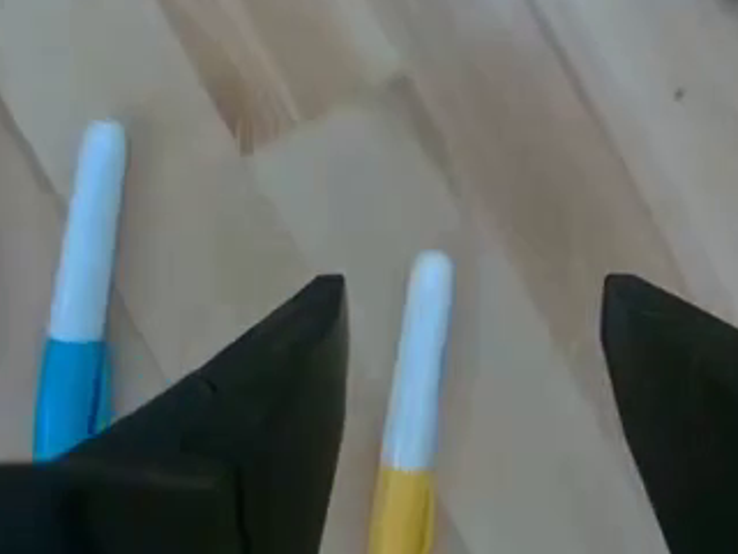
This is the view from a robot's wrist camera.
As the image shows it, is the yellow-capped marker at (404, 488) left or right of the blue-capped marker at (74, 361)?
right
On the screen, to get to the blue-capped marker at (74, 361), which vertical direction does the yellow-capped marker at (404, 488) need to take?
up
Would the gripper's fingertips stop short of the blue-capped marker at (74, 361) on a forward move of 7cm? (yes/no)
no
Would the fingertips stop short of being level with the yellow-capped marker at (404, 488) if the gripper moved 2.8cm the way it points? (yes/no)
yes
